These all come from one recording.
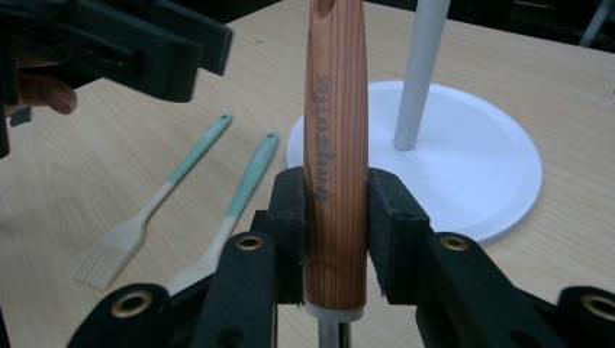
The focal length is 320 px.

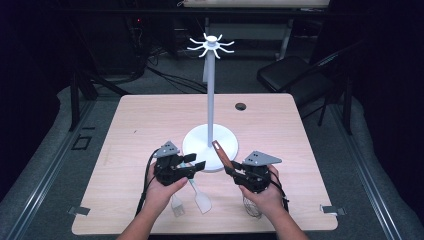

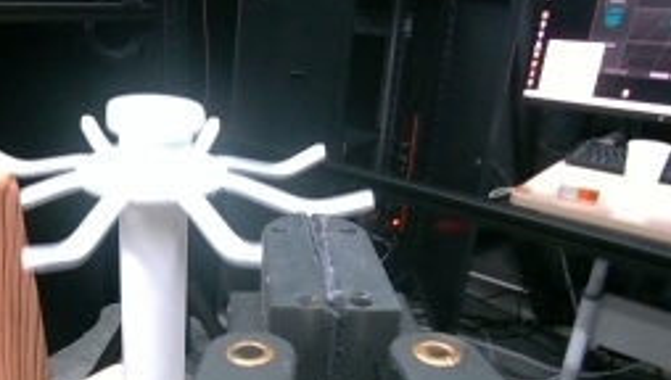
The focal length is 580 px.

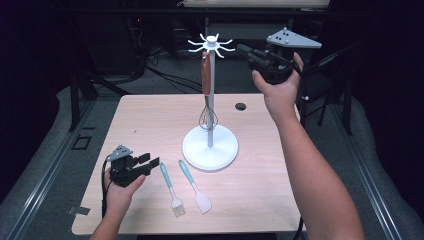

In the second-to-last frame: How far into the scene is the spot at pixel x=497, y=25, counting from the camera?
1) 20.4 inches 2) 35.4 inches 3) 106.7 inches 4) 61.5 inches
4) 61.5 inches
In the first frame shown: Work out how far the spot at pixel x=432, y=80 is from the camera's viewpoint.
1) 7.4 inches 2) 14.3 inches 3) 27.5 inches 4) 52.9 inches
2) 14.3 inches
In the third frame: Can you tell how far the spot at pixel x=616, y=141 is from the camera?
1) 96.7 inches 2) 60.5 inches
2) 60.5 inches
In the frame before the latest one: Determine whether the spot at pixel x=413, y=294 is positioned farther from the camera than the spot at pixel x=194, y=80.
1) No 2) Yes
2) Yes
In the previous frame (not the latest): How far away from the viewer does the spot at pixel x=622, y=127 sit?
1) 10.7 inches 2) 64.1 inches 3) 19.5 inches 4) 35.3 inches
2) 64.1 inches
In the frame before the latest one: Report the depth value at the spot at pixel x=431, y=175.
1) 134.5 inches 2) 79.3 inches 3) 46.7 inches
2) 79.3 inches
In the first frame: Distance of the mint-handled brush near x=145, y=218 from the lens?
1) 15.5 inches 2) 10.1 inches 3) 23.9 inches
2) 10.1 inches
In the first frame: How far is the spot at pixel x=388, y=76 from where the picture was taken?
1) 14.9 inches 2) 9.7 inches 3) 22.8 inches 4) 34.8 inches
1) 14.9 inches
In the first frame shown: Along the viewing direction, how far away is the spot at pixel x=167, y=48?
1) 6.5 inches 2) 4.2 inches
2) 4.2 inches
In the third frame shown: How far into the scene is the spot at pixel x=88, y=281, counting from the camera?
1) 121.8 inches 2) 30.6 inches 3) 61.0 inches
3) 61.0 inches
